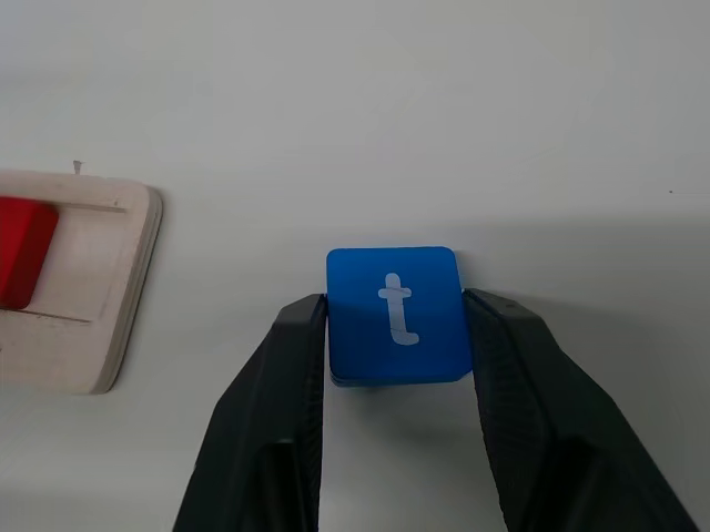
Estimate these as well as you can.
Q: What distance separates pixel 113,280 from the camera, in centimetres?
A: 11.5 cm from the camera.
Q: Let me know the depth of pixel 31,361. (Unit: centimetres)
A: The depth is 11.1 cm.
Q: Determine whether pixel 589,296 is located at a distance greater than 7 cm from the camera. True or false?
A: True.
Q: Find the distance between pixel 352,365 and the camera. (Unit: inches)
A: Roughly 3.7 in.
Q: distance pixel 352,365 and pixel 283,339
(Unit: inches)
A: approx 1.0 in
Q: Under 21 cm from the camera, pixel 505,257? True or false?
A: True.
